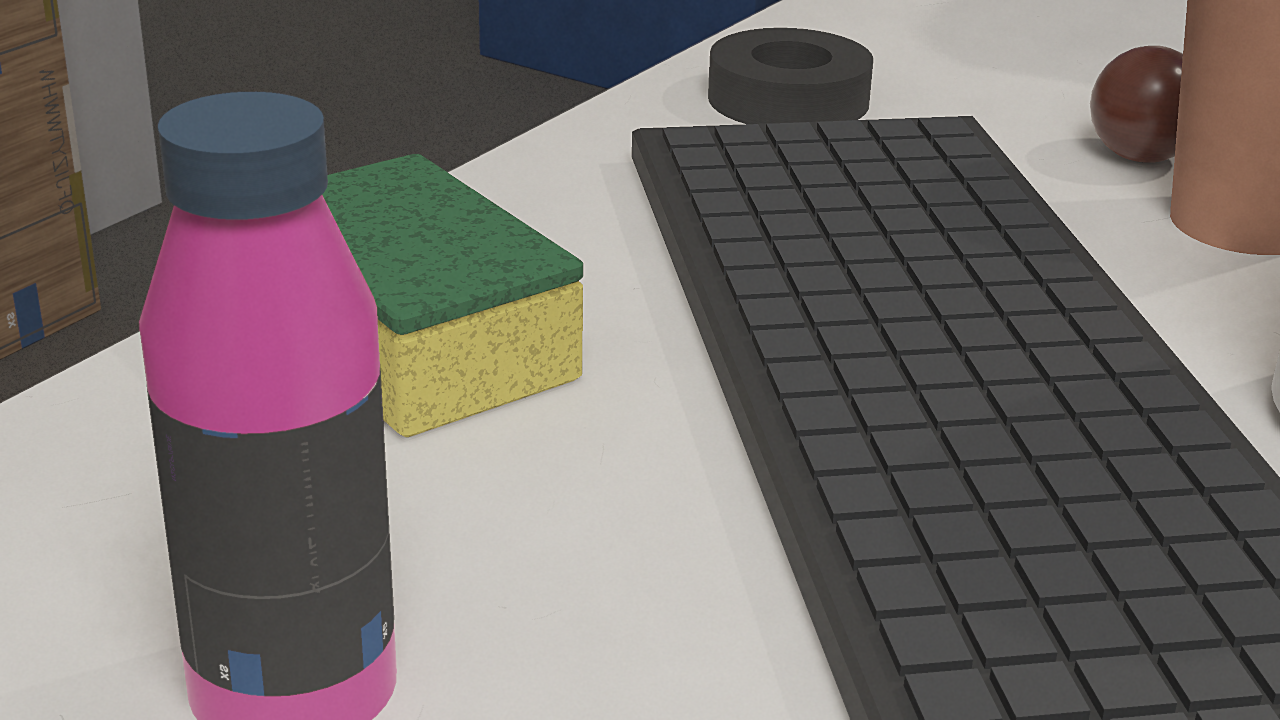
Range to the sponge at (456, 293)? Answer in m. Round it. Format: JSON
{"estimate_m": 0.47}
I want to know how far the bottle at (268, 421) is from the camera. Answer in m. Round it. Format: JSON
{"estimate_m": 0.33}
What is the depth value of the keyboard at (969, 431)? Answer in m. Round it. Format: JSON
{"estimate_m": 0.46}
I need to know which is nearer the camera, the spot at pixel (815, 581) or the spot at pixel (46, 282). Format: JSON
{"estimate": "spot at pixel (815, 581)"}
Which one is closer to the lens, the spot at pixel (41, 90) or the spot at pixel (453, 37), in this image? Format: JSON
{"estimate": "spot at pixel (41, 90)"}
